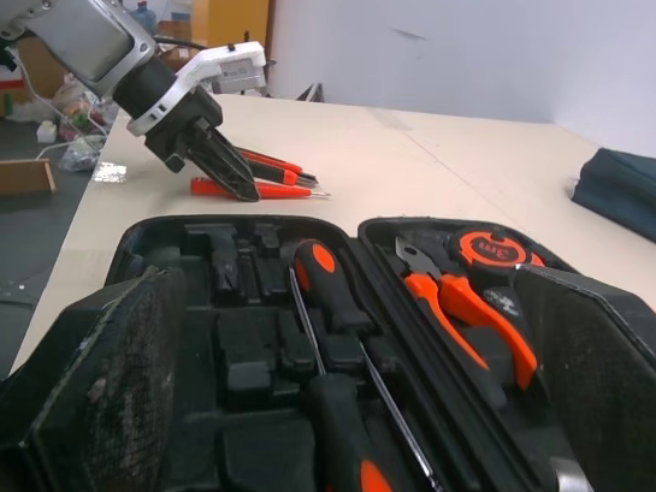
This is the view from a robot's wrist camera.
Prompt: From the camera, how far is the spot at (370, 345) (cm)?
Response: Roughly 23.9 cm from the viewpoint.

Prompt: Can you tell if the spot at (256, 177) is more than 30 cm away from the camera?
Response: yes

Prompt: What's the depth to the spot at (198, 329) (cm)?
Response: That's 24.9 cm.

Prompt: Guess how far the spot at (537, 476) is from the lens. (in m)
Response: I'd say 0.178 m.

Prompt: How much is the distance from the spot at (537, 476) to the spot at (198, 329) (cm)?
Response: My estimate is 16.8 cm.

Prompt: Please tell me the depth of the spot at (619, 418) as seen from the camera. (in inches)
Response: Approximately 2.7 in.

